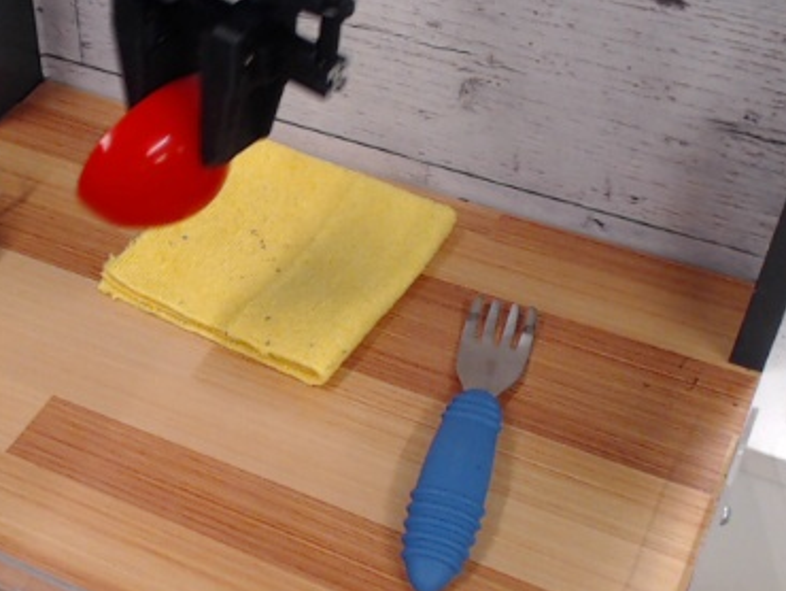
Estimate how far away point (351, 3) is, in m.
0.36
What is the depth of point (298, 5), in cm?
35.6
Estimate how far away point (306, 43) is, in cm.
37.4
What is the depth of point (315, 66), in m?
0.37
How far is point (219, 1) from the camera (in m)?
0.39
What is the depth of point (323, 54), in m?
0.37
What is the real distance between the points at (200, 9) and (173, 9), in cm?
1.2
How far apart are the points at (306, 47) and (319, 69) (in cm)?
1.0
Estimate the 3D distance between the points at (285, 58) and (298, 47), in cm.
0.5
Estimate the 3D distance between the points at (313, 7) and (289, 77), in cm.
2.7
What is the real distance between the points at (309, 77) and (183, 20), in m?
0.05
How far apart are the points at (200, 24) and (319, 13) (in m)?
0.05
